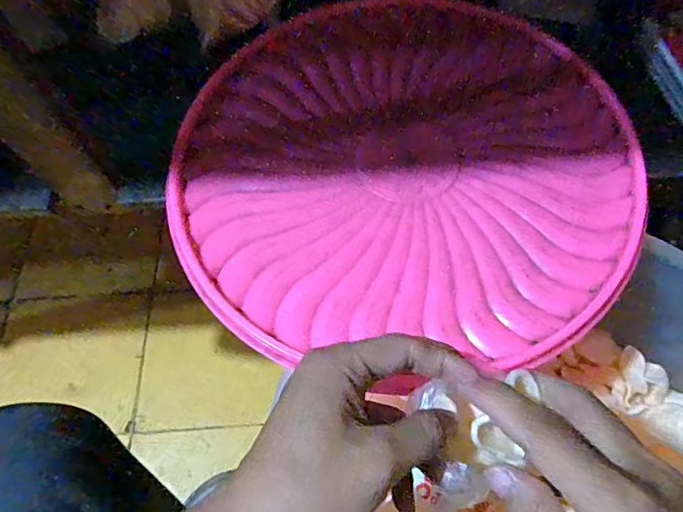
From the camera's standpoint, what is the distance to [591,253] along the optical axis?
1.087 feet

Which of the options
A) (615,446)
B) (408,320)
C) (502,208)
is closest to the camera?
(615,446)

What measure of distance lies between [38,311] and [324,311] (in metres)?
0.613

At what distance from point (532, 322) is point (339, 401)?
0.488ft

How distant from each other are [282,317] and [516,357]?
0.479 ft

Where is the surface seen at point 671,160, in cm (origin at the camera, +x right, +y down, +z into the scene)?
(26.2, -7.6, 38.9)

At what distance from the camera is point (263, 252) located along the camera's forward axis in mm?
358

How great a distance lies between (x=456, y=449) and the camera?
9.94 inches

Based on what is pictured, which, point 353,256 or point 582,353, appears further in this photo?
point 582,353

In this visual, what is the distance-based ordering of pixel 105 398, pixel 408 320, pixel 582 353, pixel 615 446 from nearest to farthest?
1. pixel 615 446
2. pixel 408 320
3. pixel 582 353
4. pixel 105 398

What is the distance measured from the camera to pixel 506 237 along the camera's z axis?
0.346m

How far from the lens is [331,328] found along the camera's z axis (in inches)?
12.81

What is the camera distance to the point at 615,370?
1.423 feet

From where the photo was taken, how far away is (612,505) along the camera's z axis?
184mm

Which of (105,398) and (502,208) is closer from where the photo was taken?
(502,208)

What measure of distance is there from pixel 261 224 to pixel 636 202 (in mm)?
260

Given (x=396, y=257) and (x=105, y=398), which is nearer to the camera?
(x=396, y=257)

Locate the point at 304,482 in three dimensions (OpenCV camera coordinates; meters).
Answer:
(-0.014, 0.091, 0.211)

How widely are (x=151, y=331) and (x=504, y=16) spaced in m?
0.600

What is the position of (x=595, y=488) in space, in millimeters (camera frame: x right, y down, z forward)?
(96, 88, 189)

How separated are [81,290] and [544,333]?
687 millimetres

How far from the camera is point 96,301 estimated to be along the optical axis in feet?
2.562

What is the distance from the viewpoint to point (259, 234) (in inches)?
14.44
